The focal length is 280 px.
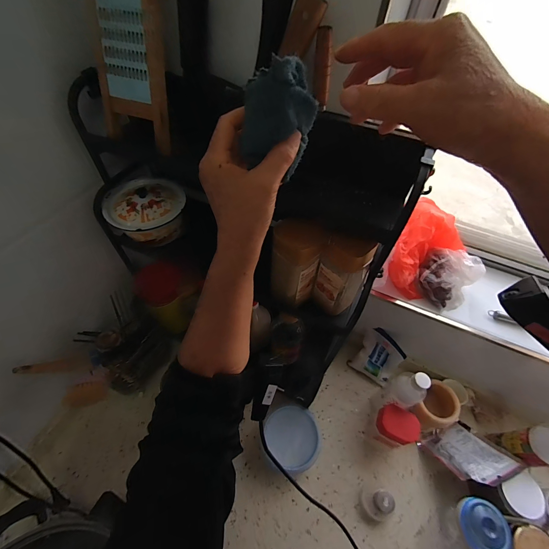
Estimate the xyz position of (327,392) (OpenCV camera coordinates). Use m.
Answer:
(0.140, 0.312, 0.751)

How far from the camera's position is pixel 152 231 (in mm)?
520

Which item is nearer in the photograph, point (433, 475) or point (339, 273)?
point (339, 273)

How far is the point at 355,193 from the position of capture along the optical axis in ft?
1.37

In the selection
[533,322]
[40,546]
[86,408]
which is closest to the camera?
[533,322]

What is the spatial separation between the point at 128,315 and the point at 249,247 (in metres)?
0.54

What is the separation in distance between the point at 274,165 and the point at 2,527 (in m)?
0.58

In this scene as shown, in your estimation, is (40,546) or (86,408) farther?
(86,408)

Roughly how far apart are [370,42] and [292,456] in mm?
701

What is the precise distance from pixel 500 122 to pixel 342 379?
2.342 feet

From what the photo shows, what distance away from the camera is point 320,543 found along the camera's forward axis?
0.56m

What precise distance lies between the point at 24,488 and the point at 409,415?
82.5 cm

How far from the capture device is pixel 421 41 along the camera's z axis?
181mm

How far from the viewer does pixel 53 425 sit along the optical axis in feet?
2.04

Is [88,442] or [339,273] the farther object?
[88,442]

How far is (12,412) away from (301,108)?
2.339ft

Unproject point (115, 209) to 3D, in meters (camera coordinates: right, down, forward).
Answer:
(-0.295, -0.121, 0.525)

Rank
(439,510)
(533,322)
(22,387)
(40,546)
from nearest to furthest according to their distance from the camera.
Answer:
1. (533,322)
2. (40,546)
3. (22,387)
4. (439,510)

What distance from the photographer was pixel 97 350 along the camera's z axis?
0.55m

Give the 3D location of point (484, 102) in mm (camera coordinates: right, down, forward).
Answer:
(122, -100, 164)

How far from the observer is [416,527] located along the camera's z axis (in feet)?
1.95

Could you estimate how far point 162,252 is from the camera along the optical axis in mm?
655

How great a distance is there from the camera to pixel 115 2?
355mm
